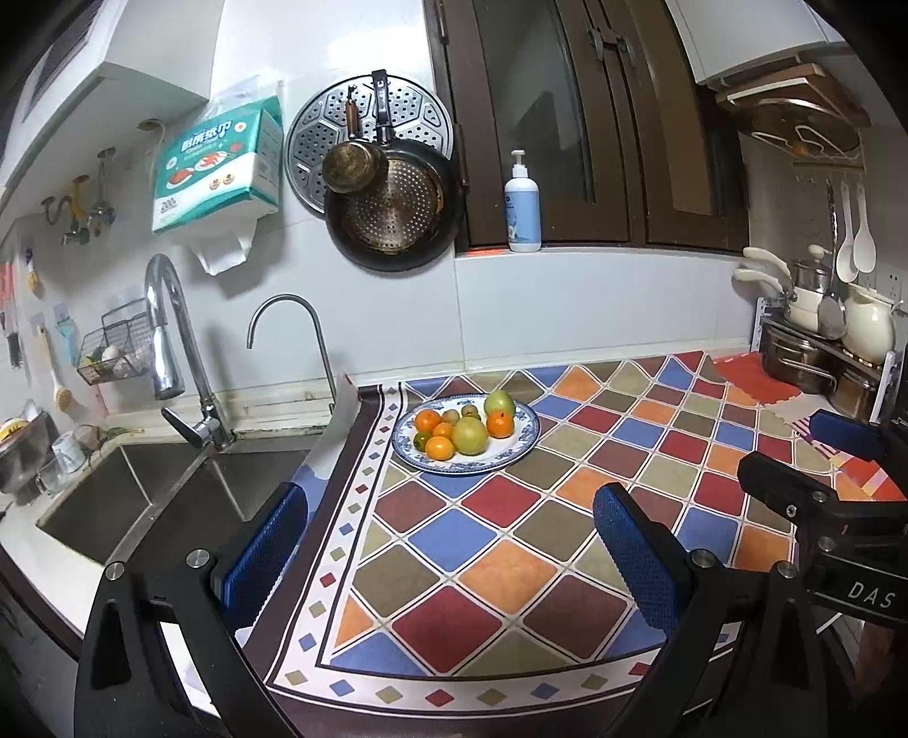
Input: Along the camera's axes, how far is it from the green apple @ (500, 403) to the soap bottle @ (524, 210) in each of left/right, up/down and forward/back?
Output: right: 2.0 inches, then up: 12.9 inches, then forward: 0.7 inches
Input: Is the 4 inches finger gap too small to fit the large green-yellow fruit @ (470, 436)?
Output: no
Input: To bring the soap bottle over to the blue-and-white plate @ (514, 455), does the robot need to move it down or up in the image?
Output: down
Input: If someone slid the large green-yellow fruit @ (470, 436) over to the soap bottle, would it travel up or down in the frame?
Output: up
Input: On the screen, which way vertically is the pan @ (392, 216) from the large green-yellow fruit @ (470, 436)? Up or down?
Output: up
